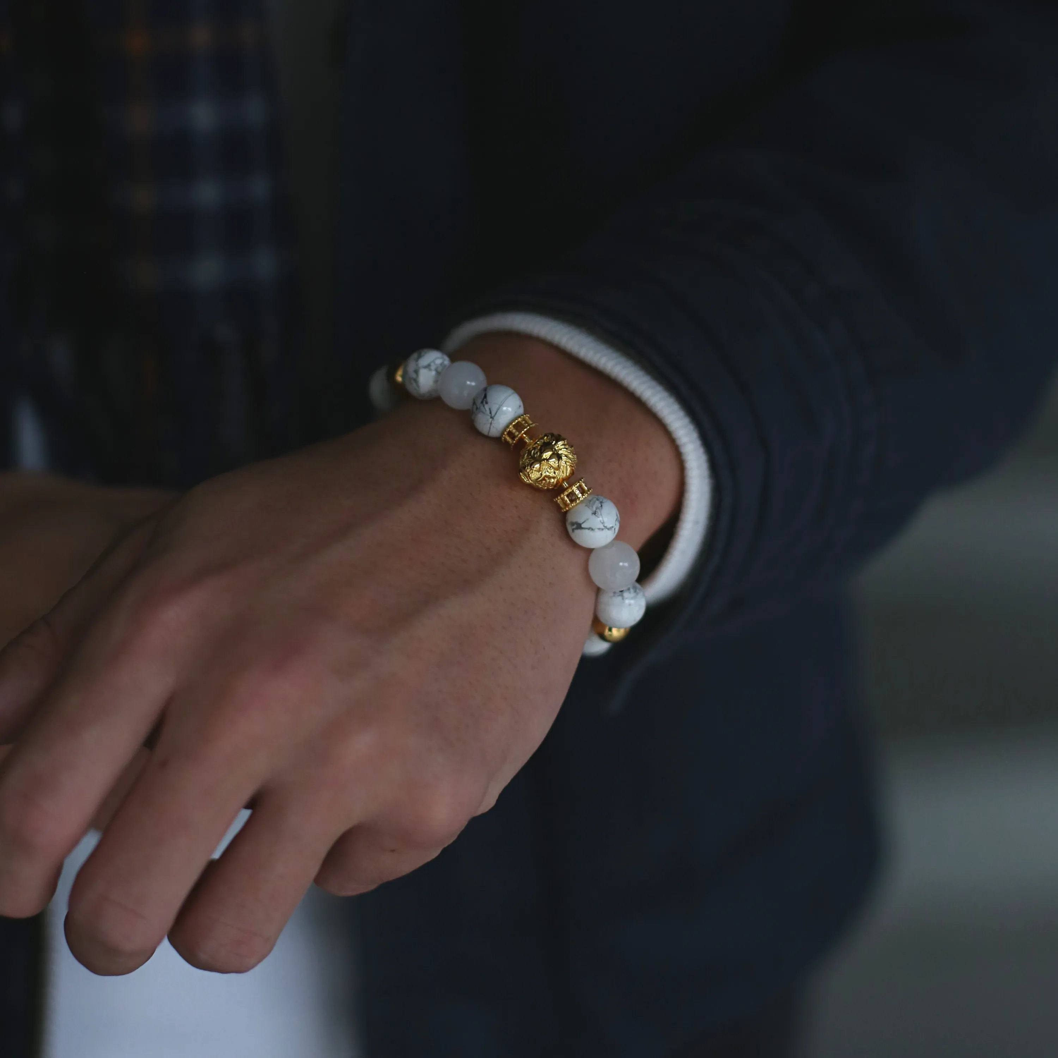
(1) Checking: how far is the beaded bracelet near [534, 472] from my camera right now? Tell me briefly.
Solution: The distance between the lens and the beaded bracelet near [534, 472] is 24.3 cm.
